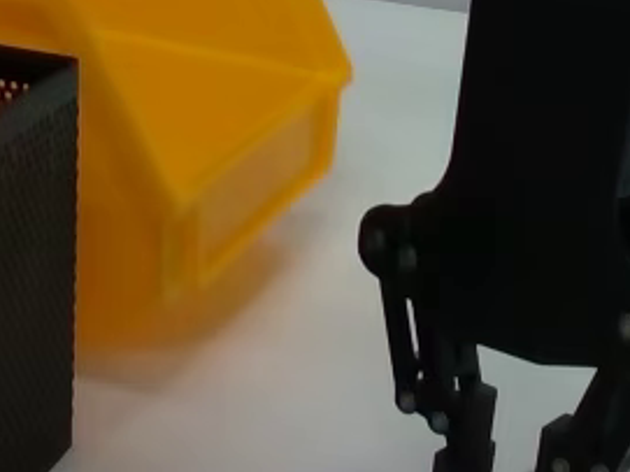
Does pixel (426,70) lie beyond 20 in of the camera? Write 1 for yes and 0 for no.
1
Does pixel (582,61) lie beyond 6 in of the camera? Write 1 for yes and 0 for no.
1
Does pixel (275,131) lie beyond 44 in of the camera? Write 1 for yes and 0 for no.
0
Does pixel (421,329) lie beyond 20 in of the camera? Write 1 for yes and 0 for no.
0
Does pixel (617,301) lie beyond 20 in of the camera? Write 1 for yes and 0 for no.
0
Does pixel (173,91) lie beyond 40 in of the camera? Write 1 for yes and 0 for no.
0
